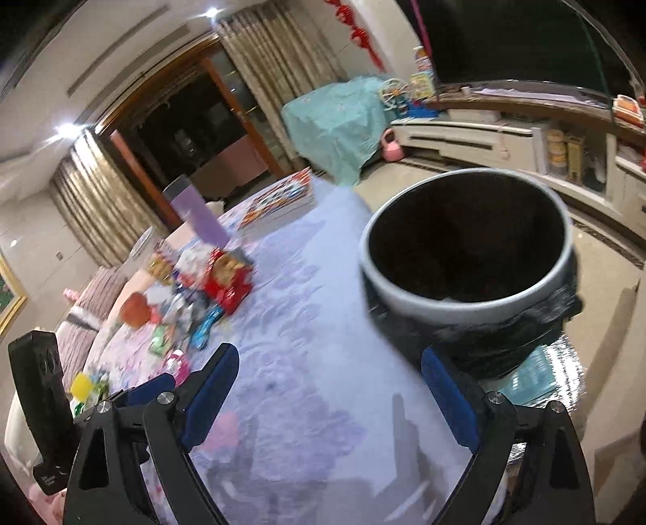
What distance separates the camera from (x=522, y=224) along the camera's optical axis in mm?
201

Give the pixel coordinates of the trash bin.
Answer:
(464,299)

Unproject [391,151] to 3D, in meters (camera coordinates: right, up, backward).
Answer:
(0.475, 0.956, -1.676)

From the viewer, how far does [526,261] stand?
207mm

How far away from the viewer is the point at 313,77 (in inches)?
79.63

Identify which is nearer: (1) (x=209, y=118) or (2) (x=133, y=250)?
(2) (x=133, y=250)

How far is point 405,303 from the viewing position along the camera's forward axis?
15.8 cm

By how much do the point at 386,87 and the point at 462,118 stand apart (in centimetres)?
74.1

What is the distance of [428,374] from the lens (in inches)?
3.98

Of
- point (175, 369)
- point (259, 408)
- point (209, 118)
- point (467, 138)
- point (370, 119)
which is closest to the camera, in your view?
point (259, 408)

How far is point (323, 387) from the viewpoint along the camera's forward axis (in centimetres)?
17.0

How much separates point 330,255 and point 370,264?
8.2 cm

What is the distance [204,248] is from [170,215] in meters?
2.754

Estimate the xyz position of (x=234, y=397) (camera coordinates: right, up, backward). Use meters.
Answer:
(-0.089, -0.114, -0.203)

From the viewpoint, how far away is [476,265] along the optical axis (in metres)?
0.276

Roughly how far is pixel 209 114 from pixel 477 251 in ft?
12.141

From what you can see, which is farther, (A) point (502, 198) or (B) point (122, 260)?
(B) point (122, 260)

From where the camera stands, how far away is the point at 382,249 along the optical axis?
9.96 inches
